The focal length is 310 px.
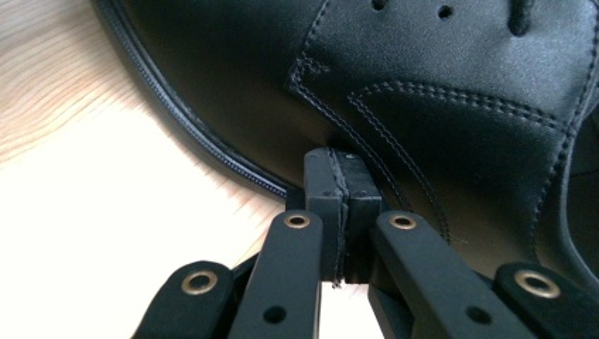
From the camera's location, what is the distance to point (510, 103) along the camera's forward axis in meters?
0.075

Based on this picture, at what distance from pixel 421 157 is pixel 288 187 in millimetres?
53

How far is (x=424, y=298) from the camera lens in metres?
0.052

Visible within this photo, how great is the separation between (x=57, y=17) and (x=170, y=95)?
2.63 inches

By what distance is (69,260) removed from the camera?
0.106 m

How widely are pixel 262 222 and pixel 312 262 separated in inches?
3.09

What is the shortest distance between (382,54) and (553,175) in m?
0.054

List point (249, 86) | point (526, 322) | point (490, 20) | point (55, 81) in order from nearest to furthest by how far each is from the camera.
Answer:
point (526, 322)
point (490, 20)
point (249, 86)
point (55, 81)

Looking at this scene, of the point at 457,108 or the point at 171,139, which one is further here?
the point at 171,139

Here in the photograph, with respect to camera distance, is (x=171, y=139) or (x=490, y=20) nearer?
(x=490, y=20)

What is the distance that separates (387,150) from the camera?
9.0 cm

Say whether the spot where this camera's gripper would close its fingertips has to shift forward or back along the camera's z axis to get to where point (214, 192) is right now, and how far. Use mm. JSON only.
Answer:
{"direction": "forward", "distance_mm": 19}

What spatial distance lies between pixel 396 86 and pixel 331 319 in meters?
0.104

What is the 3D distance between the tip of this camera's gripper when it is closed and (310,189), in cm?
3.3

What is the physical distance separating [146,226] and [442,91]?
4.42 inches

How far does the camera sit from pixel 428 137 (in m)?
0.084

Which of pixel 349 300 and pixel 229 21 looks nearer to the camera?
pixel 229 21

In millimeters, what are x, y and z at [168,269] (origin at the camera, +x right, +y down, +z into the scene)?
(-50, 39, 117)

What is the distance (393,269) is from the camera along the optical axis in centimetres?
6.5

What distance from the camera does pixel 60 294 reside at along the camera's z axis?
0.337 ft

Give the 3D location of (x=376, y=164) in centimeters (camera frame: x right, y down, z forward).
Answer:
(2.4, -0.1, 9.4)

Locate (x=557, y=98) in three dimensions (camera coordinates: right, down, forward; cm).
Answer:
(6.3, -1.7, 7.3)

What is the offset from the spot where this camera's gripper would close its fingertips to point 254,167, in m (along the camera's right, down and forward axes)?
(-0.028, -0.007, 0.009)

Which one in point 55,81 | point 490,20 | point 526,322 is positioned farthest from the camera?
point 55,81

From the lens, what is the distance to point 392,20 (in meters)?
0.079

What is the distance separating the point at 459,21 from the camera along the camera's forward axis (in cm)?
7.6

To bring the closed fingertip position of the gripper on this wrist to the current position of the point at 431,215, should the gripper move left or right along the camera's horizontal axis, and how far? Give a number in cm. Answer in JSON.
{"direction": "right", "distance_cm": 3.1}
